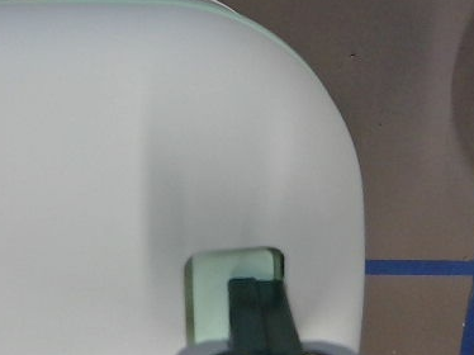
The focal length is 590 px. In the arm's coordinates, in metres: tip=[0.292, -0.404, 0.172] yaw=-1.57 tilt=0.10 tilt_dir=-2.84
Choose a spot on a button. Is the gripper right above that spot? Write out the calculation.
Button: pixel (217, 288)
Spot straight below the gripper: (225, 150)
Offset right in the picture ≈ -0.010 m
Offset up in the picture ≈ 0.003 m
Picture right, in the arm's axes = (cos(yaw), sin(yaw)) = (cos(-1.57), sin(-1.57)) = (0.001, -1.000)
Picture up, in the arm's axes = (-sin(yaw), cos(yaw)) = (1.000, 0.001)
Move = offset right × picture right + offset up × picture up = -0.010 × (0.001, -1.000) + 0.003 × (1.000, 0.001) = (0.003, 0.010) m
New position = tip + move = (0.292, -0.404) + (0.003, 0.010) = (0.295, -0.394) m
Distance to move = √(0.003² + 0.010²) = 0.010 m
Lined up (within 0.02 m)? 0.010 < 0.02, so yes
